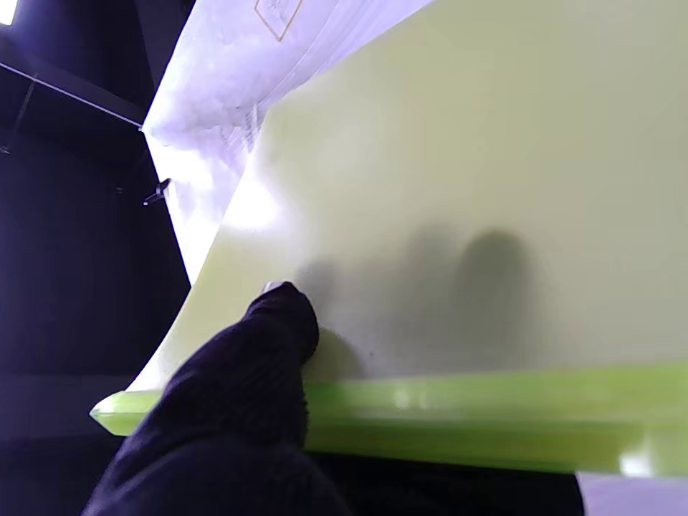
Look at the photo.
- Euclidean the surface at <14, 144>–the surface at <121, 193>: 0.76m.
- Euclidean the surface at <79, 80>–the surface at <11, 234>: 1.25m.
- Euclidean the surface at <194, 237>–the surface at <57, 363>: 1.93m.
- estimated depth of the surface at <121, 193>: 3.23m.
